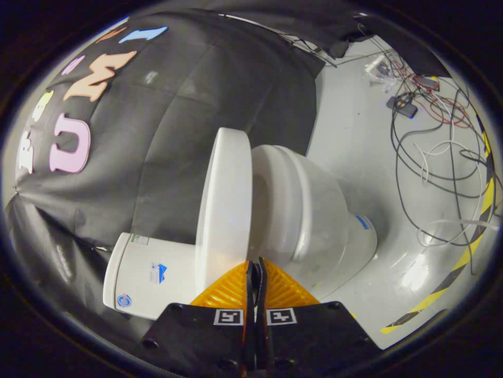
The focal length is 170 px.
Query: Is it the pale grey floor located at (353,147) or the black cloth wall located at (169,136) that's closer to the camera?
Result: The nearer one is the pale grey floor.
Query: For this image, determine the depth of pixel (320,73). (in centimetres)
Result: The camera is 72.3 centimetres from pixel (320,73).
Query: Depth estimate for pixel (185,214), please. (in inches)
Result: About 27.7 inches.
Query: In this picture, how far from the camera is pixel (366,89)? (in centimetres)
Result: It's roughly 41.1 centimetres from the lens.
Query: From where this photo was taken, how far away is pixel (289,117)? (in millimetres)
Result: I'd say 707 millimetres.
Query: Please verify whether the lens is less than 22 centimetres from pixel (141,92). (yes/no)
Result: no
